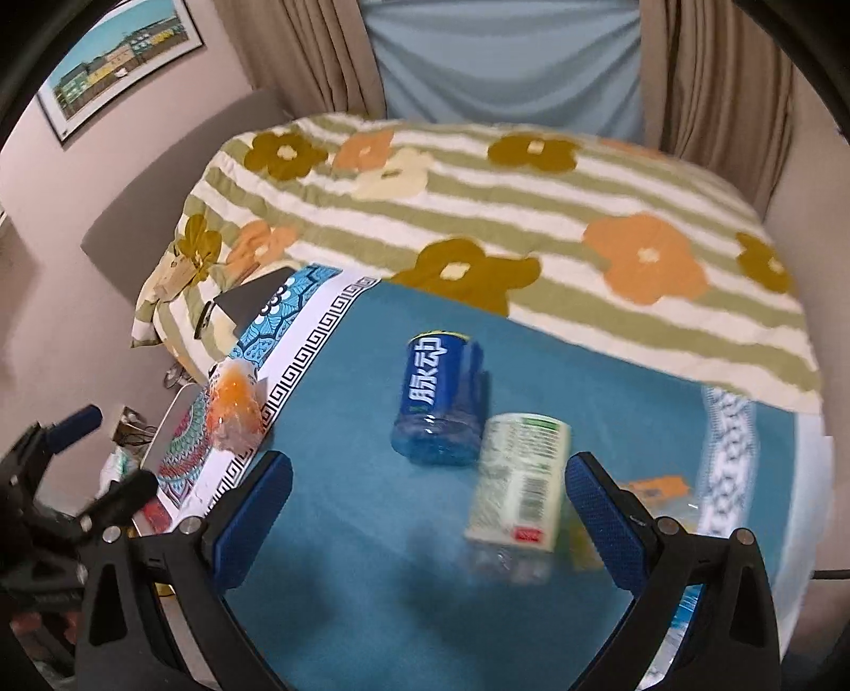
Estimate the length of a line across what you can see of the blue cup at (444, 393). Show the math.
Actual size ≈ 10.3 cm
Endpoints: (431, 465), (456, 333)
Apparent size = √((456 − 431)² + (465 − 333)²) = 134 px
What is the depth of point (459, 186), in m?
0.737
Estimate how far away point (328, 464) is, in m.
0.274
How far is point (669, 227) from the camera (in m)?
0.542
